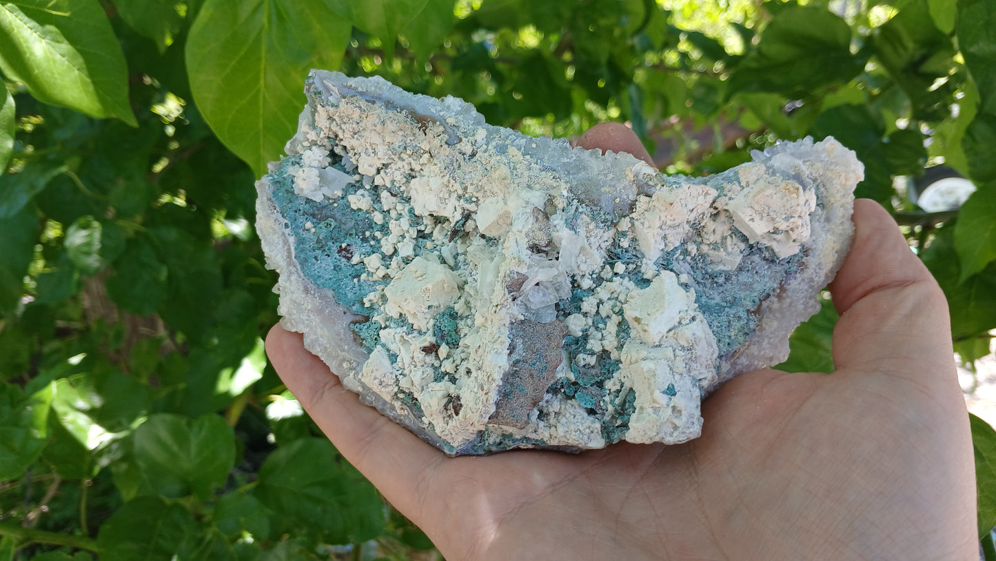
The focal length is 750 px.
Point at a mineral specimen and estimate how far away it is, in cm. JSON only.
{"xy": [536, 270], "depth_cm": 15.7}
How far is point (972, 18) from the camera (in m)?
0.16
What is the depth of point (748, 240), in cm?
16.7
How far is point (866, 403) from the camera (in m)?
0.15
